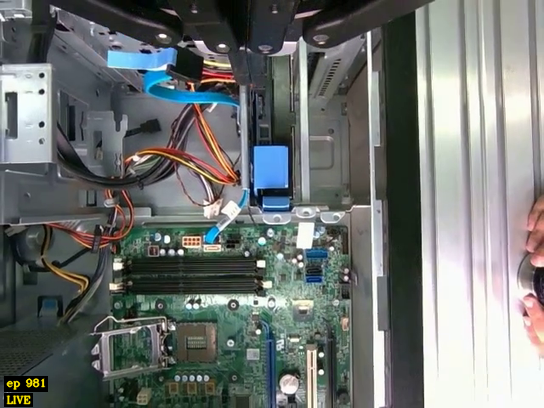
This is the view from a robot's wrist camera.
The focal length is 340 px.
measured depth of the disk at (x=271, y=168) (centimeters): 20.7
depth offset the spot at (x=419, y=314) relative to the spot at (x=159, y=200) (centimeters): -16.7
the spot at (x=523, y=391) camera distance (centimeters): 36.4
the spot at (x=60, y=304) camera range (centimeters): 35.2
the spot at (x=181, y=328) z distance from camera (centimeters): 34.3
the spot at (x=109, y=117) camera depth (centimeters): 30.5
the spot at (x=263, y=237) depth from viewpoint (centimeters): 34.0
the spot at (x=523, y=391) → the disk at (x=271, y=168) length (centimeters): 39.0
